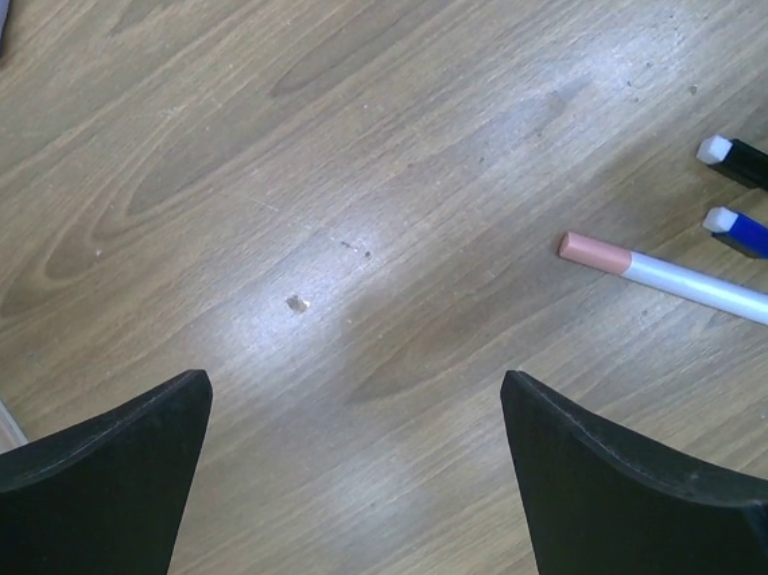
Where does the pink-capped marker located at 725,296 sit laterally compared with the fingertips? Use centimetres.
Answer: right: 16.8 centimeters
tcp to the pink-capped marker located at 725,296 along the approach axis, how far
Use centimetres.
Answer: about 8.1 centimeters
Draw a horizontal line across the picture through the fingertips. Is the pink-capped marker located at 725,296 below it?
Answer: no
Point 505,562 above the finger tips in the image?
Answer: no
